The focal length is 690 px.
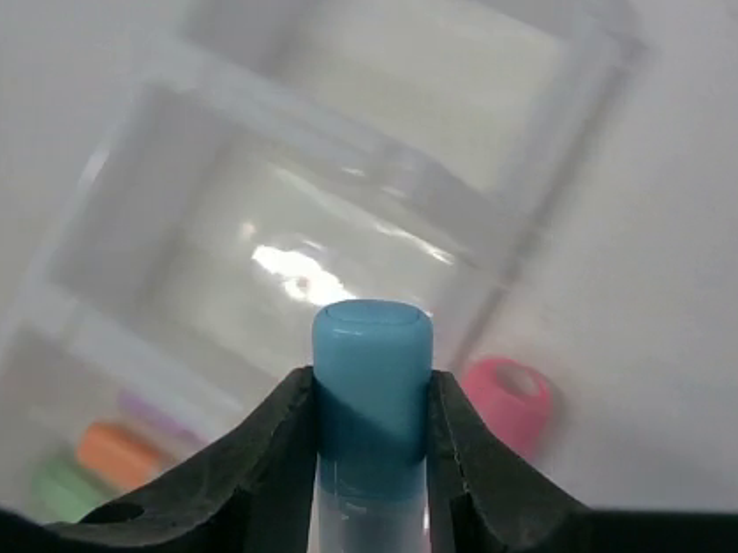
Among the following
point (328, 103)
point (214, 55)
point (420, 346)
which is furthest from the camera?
point (328, 103)

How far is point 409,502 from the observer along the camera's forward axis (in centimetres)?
14.1

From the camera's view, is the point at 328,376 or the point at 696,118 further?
the point at 696,118

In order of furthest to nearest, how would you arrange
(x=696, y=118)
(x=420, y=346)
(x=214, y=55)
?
(x=696, y=118) > (x=214, y=55) > (x=420, y=346)

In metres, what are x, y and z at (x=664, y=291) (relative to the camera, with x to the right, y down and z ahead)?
(0.140, 0.007, 0.321)

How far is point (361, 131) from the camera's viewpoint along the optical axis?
0.286 meters

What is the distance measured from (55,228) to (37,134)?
0.131 metres

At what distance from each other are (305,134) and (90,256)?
0.116 metres

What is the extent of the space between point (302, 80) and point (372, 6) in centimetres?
5.5

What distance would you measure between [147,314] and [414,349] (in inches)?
10.85

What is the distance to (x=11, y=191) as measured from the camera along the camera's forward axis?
408 mm

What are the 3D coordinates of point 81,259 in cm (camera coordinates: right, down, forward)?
(-12.9, -0.7, 31.7)

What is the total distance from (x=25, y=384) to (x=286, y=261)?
0.136 metres

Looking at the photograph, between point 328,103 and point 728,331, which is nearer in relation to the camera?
point 728,331

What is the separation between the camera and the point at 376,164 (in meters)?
0.283

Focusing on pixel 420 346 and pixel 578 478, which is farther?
pixel 578 478

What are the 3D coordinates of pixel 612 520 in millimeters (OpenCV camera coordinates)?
(12, 12, 33)

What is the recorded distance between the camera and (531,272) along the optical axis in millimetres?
336

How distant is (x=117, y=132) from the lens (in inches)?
12.10

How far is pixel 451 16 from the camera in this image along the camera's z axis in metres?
0.364

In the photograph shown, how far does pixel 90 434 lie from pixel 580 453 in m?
0.244

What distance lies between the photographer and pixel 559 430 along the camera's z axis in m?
0.322

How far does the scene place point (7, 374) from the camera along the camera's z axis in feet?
1.026
